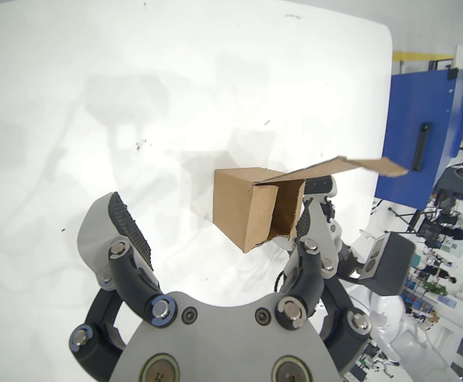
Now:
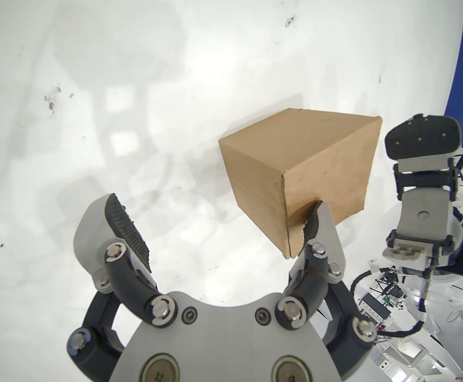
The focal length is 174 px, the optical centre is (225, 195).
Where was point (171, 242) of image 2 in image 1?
[179, 249]
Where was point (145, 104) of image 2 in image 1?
[187, 155]
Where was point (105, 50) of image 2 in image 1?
[175, 126]
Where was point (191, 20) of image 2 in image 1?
[218, 119]
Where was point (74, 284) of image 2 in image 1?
hidden
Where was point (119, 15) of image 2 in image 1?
[185, 112]
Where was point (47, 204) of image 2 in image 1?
hidden
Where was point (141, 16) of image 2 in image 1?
[195, 114]
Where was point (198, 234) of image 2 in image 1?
[198, 245]
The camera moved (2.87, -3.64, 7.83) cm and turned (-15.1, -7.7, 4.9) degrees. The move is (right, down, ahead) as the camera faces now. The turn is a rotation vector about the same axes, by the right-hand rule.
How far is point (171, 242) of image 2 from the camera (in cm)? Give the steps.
Match in image 1: (179, 249)
Lens distortion: small
With the camera's turn undone = (179, 249) rotated by (15.1, 7.7, -4.9) degrees = (207, 203)
Disparity in y = 203 − 242 = -39 px
Pixels from centre = 203 − 195 = 8 px
Depth = (focal length × move down − pixels from centre × move ahead) / disparity = (174 × (-3.64) − 8 × 7.83) / (-39) = (-633.36 − 62.64) / (-39) = -696 / (-39) = 17.8 cm
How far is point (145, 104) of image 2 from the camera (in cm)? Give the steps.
Match in image 1: (187, 155)
Lens distortion: small
With the camera's turn undone = (187, 155) rotated by (15.1, 7.7, -4.9) degrees = (203, 107)
Disparity in x = 203 − 145 = 58 px
Pixels from centre = 203 − 225 = -22 px
Depth = (focal length × move right − pixels from centre × move ahead) / disparity = (174 × 2.87 − (-22) × 7.83) / 58 = (499.38 − (-172.26)) / 58 = 671.64 / 58 = 11.6 cm
